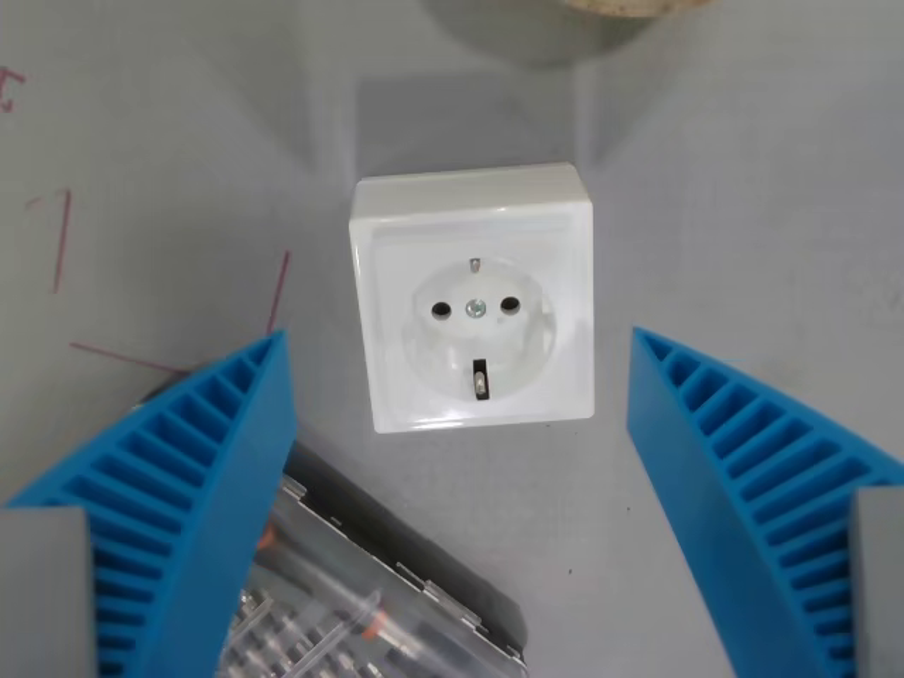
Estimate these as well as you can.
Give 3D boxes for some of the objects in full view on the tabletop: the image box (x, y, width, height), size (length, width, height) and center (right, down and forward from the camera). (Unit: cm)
- white power socket: [350, 164, 245, 268], [6.1, 6.0, 4.9], [0.6, -1.5, 24.3] cm

